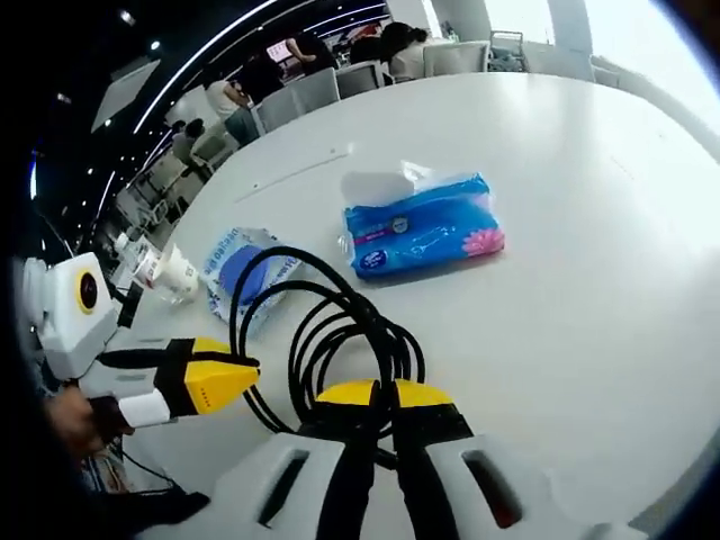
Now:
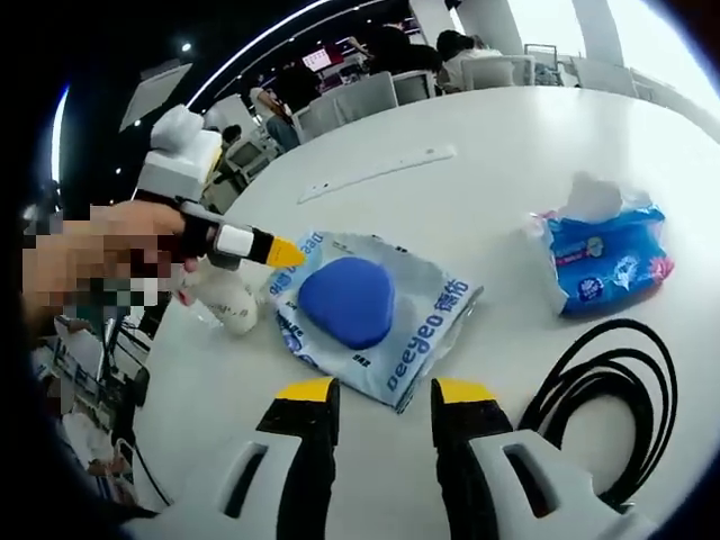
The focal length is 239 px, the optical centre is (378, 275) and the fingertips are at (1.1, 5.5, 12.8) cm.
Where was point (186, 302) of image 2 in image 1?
[151, 286]
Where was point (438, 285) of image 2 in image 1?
[286, 261]
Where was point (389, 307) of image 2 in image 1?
[259, 279]
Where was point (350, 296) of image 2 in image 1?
[242, 271]
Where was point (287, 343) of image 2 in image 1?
[210, 306]
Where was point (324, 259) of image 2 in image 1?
[236, 247]
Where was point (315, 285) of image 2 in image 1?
[226, 265]
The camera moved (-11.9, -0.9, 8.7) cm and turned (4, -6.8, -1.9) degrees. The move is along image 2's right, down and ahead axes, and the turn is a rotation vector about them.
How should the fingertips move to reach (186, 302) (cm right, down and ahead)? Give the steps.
In image 1: (151, 286)
Lens distortion: too large to triangulate
Estimated depth ≈ 20.2 cm
Right of the camera ≈ -21.7 cm
Down from the camera ≈ 3.0 cm
Offset = (right, down, depth) - fingertips = (-21.7, 3.0, 20.2) - (1.1, 5.5, 12.8) = (-22.8, -2.5, 7.4) cm
Between the fingers? no
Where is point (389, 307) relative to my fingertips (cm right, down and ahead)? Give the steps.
In image 1: (259, 279)
Lens distortion: too large to triangulate
Estimated depth ≈ 18.5 cm
Right of the camera = (x - centre x) × depth / focal length = (389 - 378) × 18.5 / 239 = 0.9 cm
Down from the camera = (y - centre y) × depth / focal length = (307 - 275) × 18.5 / 239 = 2.5 cm
Offset = (right, down, depth) - fingertips = (0.9, 2.5, 18.5) - (1.1, 5.5, 12.8) = (-0.2, -3.0, 5.7) cm
Between the fingers? no
